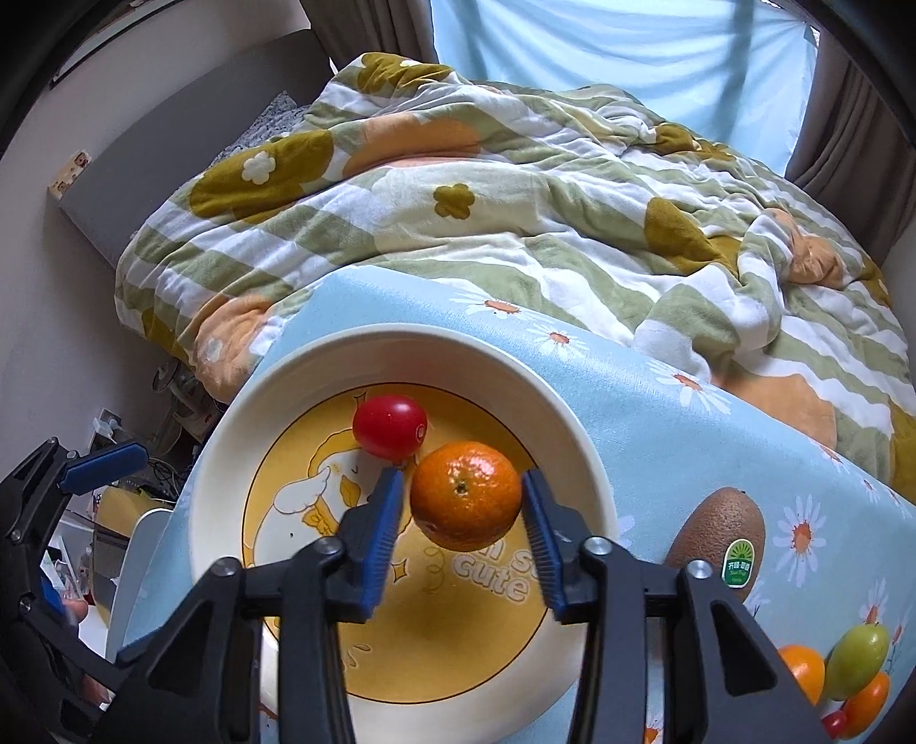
Which way along the image's horizontal axis does the kiwi need to go to meet the mandarin? Reply with left or right. left
Is the red cherry tomato near (x=390, y=427) narrow enough for the robot's fingers, which open to 5 centimeters? yes
In the frame, is the red cherry tomato near (x=390, y=427) to the right or to the left of the kiwi? left
Does the mandarin have to move farther from or closer to the camera to get to the red cherry tomato near (x=390, y=427)? farther
